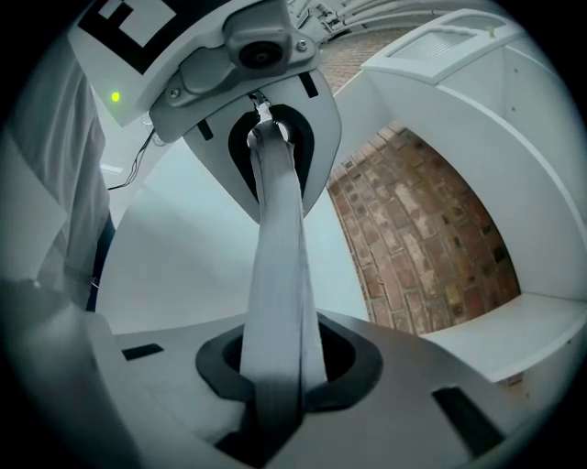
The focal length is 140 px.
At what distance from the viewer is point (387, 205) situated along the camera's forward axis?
1.455 feet

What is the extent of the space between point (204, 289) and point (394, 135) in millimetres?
827

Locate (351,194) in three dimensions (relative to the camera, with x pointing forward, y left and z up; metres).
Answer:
(0.579, -0.260, 0.197)

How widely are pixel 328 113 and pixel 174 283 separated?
0.276m

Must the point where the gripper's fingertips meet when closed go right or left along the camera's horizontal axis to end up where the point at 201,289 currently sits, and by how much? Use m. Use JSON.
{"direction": "left", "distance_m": 0.144}

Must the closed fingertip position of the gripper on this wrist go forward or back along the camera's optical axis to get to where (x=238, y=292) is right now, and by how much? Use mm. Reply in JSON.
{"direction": "forward", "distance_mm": 122}

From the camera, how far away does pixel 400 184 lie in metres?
0.412

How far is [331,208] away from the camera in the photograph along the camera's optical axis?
553 mm

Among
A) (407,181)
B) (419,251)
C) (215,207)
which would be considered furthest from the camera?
(407,181)

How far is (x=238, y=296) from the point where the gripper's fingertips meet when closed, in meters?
0.160

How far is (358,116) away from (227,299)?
2.200ft

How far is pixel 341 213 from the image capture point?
0.604 m

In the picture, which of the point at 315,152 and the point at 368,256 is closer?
the point at 315,152

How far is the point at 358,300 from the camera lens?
1.220 feet

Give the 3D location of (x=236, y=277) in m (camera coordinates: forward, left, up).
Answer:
(0.240, 0.108, -0.073)

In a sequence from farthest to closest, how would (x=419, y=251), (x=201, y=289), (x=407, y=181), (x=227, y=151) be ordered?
(x=407, y=181), (x=419, y=251), (x=201, y=289), (x=227, y=151)

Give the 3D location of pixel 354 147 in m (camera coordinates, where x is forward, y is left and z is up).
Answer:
(0.504, -0.261, 0.397)

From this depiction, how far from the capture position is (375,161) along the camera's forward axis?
0.504m

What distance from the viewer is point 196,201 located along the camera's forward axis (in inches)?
10.18

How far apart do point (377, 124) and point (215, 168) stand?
63.9 centimetres

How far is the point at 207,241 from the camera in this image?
23.5 centimetres

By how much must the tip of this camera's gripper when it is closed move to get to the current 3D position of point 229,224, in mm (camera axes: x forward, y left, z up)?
(178, 134, 82)

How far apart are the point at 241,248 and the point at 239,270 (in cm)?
4.7

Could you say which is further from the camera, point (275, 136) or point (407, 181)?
point (407, 181)

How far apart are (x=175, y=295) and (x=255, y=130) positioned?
241mm

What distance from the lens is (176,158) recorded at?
0.268 m

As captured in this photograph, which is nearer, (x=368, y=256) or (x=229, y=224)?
(x=229, y=224)
